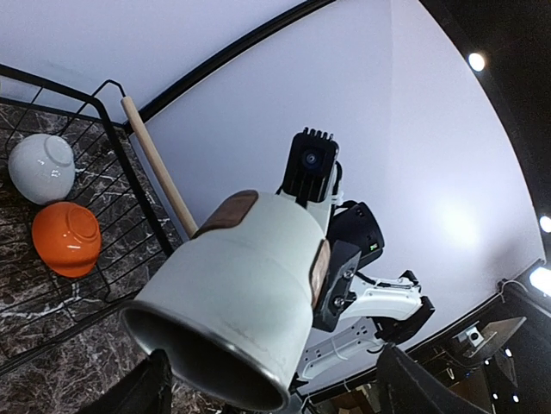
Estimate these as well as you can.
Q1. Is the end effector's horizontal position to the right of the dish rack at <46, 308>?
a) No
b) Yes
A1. b)

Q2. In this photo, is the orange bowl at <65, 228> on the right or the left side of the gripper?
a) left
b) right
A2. a)

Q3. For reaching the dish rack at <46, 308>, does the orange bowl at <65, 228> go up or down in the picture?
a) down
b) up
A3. a)

